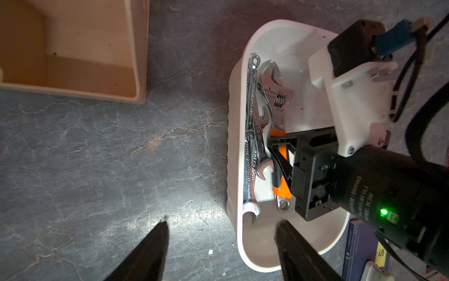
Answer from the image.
What distance is the dark blue book at (356, 245) from the robot's fingertips?
A: 835 millimetres
B: 175 millimetres
C: 383 millimetres
D: 80 millimetres
-> C: 383 millimetres
What distance is the adjustable wrench at (276, 97) from the robot's fingertips?
A: 383 millimetres
B: 187 millimetres
-> B: 187 millimetres
What distance is the small tan divided tray at (73, 48) from the robot's fingertips?
A: 100 millimetres
B: 51 millimetres
C: 196 millimetres
-> C: 196 millimetres
